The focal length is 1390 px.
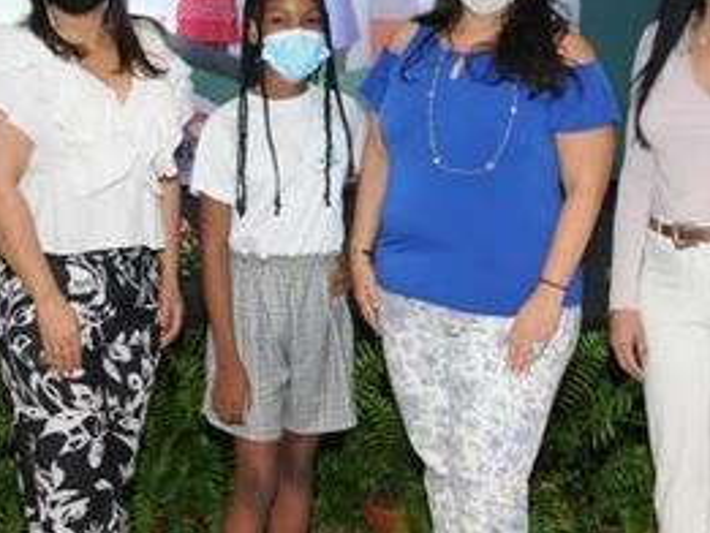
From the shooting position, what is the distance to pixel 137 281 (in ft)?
9.30

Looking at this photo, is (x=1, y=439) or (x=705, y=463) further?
(x=1, y=439)

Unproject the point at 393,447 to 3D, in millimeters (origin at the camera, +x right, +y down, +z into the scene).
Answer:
(109, 520, 3974)

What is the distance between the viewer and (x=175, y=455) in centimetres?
390

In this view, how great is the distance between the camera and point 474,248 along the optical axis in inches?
106

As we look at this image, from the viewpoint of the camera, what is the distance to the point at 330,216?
9.49 feet

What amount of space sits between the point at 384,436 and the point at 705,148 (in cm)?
158

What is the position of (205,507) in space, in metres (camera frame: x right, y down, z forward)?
(-0.42, 0.68, 3.90)

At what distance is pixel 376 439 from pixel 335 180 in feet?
4.19

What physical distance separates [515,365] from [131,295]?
31.0 inches

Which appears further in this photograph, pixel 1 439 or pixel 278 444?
pixel 1 439

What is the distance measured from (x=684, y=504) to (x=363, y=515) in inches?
55.5

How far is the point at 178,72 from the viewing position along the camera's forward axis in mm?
2906

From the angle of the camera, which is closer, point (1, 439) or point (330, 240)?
point (330, 240)

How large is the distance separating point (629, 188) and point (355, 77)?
17.3 ft

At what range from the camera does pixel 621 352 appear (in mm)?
2880

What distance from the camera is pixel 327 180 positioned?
2.87m

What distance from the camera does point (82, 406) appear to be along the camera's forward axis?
2.78m

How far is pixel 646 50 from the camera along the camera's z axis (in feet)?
9.40

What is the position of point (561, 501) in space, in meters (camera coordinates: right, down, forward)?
(0.58, 0.66, 3.91)

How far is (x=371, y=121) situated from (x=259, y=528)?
910 mm
